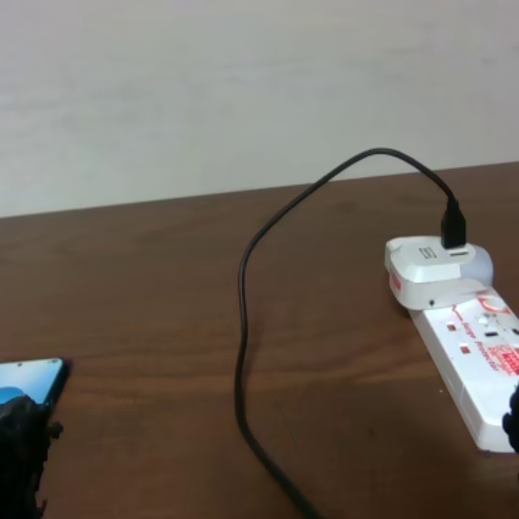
**In this wrist-cam shot, is the phone @ (7, 381) on the left or the right side of the fingers?**
left

**How much do the fingers need to go left or right to get in line with the white adapter @ (482, 345) (centimeters)?**
14.1 right

**How far does the TCP still need to travel forward to reach the level of the phone @ (7, 381) (centimeters)? Digits only.**
20.3

**What's the camera's distance to the white adapter @ (482, 345) (centimeters)? Digits only.**
30.0

